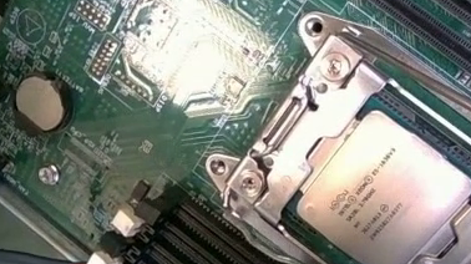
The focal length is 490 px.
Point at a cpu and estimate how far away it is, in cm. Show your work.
Location: (380, 196)
Edges: (339, 248), (426, 144)
Apparent size = √((426 - 339)² + (248 - 144)²) = 136 px
True size ≈ 4.2 cm
Depth = focal length × true size / apparent size = 490 × 4.2 / 136 = 15.1 cm
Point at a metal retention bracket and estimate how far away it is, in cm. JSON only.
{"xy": [277, 135], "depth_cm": 15.2}
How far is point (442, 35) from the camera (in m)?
0.135
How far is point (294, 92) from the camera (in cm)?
14.8
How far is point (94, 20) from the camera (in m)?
0.166
